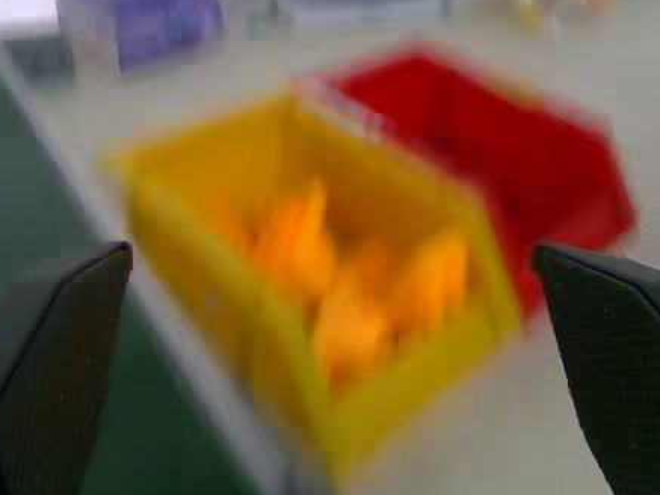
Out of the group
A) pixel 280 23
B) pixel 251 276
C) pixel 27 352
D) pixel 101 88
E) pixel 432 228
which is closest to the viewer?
pixel 27 352

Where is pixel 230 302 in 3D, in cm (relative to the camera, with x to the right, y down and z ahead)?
(-4.0, 2.2, 23.7)

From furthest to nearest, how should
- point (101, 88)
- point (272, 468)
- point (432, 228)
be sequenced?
point (101, 88) → point (432, 228) → point (272, 468)

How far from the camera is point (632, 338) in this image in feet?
0.26

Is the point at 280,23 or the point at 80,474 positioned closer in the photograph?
the point at 80,474

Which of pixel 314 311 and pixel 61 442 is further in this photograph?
pixel 314 311

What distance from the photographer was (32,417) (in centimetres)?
6.3

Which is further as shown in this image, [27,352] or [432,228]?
[432,228]

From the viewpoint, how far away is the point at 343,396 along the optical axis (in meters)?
0.23

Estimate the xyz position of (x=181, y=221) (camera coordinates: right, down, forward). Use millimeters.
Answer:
(-62, -11, 246)

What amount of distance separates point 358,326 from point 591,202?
0.556 feet

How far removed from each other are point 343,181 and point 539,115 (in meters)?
0.13

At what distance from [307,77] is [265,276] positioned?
351 mm

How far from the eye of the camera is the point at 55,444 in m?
0.07

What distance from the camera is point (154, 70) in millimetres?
524

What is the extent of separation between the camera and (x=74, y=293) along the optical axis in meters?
0.07

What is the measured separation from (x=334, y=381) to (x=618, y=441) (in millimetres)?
174

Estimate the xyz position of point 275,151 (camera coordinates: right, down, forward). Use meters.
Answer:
(-0.032, -0.057, 0.353)

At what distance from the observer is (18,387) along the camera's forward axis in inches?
2.36

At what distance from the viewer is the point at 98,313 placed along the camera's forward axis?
0.09 metres

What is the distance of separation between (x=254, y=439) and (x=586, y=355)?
0.11m

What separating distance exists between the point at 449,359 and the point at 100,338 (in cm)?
19.6

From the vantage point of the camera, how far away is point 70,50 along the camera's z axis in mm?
489
